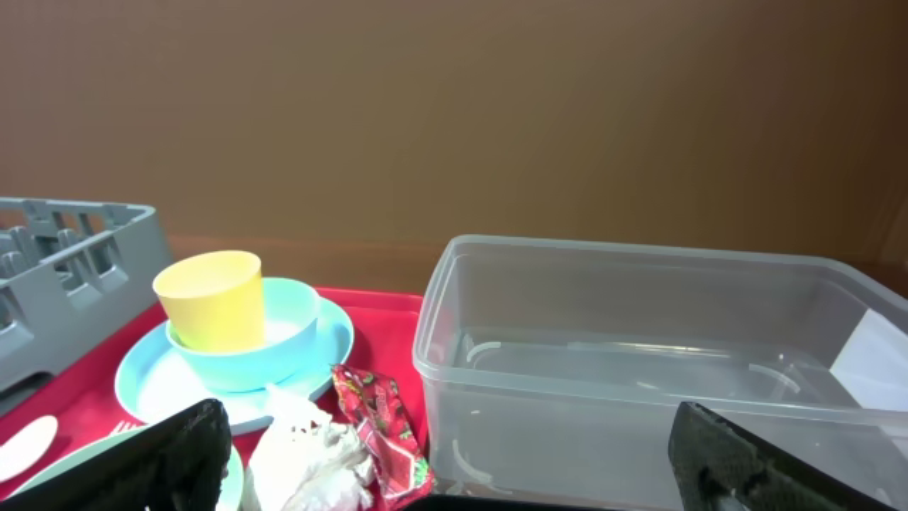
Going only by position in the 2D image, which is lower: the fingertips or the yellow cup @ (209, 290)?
The fingertips are lower in the 2D image.
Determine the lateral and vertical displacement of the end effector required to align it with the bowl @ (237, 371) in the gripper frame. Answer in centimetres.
Shift 15.3 cm left and 14.1 cm down.
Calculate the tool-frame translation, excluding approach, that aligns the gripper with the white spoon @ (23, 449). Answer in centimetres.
It's 28.5 cm left and 17.4 cm down.
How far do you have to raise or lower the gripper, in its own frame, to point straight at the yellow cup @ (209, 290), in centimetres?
Go 9.2 cm down.
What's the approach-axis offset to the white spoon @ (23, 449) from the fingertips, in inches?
5.9 in along the approach axis.
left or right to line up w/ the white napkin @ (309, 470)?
Easy: left.
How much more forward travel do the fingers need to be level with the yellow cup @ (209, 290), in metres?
0.220 m more.
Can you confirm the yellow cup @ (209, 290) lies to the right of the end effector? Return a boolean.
False
